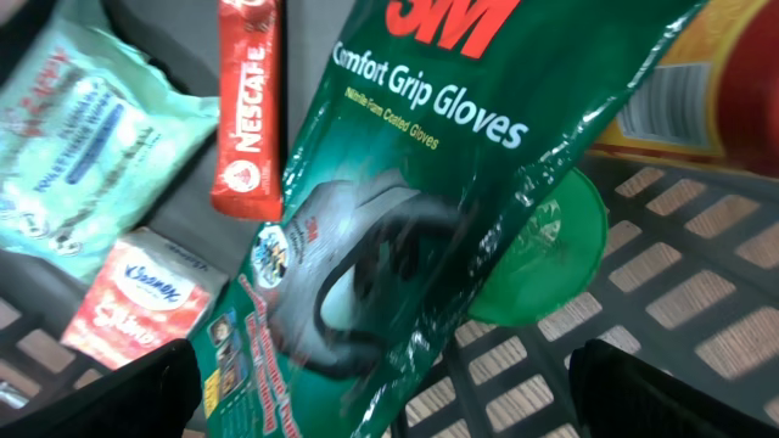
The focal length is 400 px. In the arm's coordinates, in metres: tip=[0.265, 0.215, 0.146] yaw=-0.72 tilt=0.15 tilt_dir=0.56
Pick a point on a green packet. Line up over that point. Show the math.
Green packet: pixel (475, 89)
Spot straight below the gripper: (383, 288)
Error right in the picture ≈ 0.028 m
Error up in the picture ≈ 0.062 m
Picture right, in the arm's axes = (cos(yaw), sin(yaw)) = (cos(-0.72), sin(-0.72)) = (0.752, -0.659)
Picture up, in the arm's axes = (-sin(yaw), cos(yaw)) = (0.659, 0.752)
Move = error right · picture right + error up · picture up = 0.028 · (0.752, -0.659) + 0.062 · (0.659, 0.752) = (0.062, 0.028) m
Target = tip + move = (0.265, 0.215) + (0.062, 0.028) = (0.327, 0.243) m
Distance to move = √(0.062² + 0.028²) = 0.068 m
Already lined up (within 0.02 m)? 0.068 ≥ 0.02, so no
